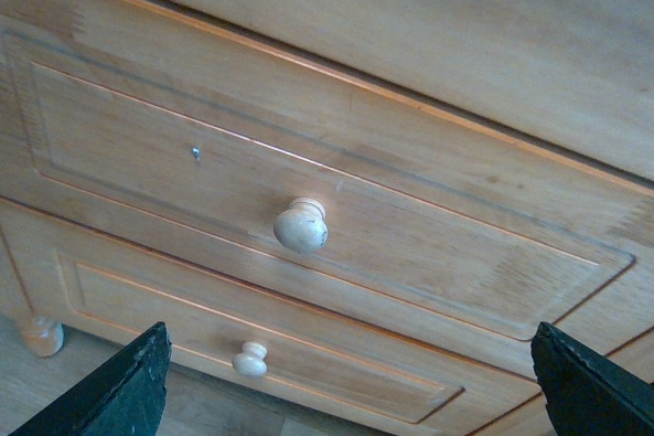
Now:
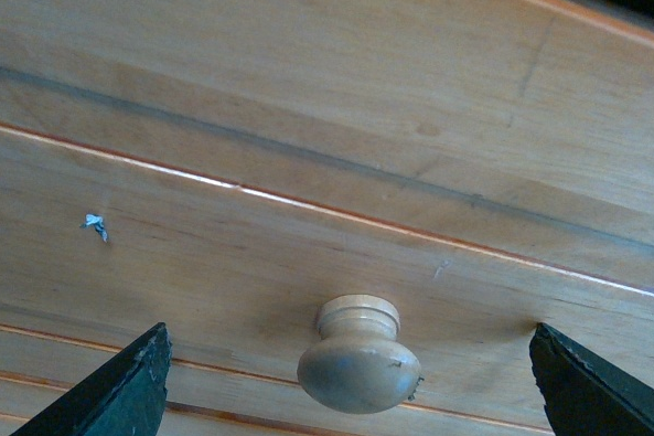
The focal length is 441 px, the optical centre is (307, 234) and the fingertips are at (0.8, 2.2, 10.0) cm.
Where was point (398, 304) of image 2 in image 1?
[323, 203]
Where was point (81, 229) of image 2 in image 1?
[188, 155]
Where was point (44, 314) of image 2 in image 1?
[162, 202]
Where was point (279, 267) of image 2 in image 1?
[270, 180]
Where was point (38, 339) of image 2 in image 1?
[154, 218]
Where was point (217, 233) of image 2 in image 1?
[244, 161]
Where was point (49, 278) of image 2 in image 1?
[169, 180]
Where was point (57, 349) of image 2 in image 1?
[161, 225]
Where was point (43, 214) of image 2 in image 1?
[174, 147]
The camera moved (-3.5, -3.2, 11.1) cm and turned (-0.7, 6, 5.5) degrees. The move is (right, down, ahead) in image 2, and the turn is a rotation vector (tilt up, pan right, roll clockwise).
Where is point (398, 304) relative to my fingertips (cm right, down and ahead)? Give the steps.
In image 1: (323, 203)
Lens distortion: small
Without the rotation = (323, 203) rotated by (0.7, -6, -5.5) degrees = (274, 198)
Parallax in x = 274 − 398 = -124 px
Pixels from centre = 274 − 307 = -33 px
Depth = (focal length × move right − pixels from centre × move ahead) / parallax = (441 × (-3.5) − (-33) × 11.1) / (-124) = (-1543.5 − (-366.3)) / (-124) = -1177.2 / (-124) = 9.5 cm
Right of the camera = (x − centre x) × depth / focal length = (398 − 307) × 9.5 / 441 = 2.0 cm
Down from the camera = (y − centre y) × depth / focal length = (304 − 234) × 9.5 / 441 = 1.5 cm
From the fingertips = (right, down, depth) − fingertips = (2.0, 1.5, 9.5) − (0.8, 2.2, 10.0) = (1.2, -0.7, -0.5) cm
Would the fingertips close on that exact spot? yes
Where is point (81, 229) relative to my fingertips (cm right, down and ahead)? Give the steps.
In image 1: (188, 155)
Lens distortion: small
Without the rotation = (188, 155) rotated by (0.7, -6, -5.5) degrees = (129, 161)
Parallax in y = 161 − 229 = -68 px
Pixels from centre = 161 − 234 = -73 px
Depth = (focal length × move down − pixels from centre × move ahead) / parallax = (441 × (-3.2) − (-73) × 11.1) / (-68) = (-1411.2 − (-810.3)) / (-68) = -600.9 / (-68) = 8.8 cm
Right of the camera = (x − centre x) × depth / focal length = (81 − 307) × 8.8 / 441 = -4.5 cm
Down from the camera = (y − centre y) × depth / focal length = (229 − 234) × 8.8 / 441 = -0.1 cm
From the fingertips = (right, down, depth) − fingertips = (-4.5, -0.1, 8.8) − (0.8, 2.2, 10.0) = (-5.3, -2.3, -1.2) cm
Would the fingertips close on that exact spot? no
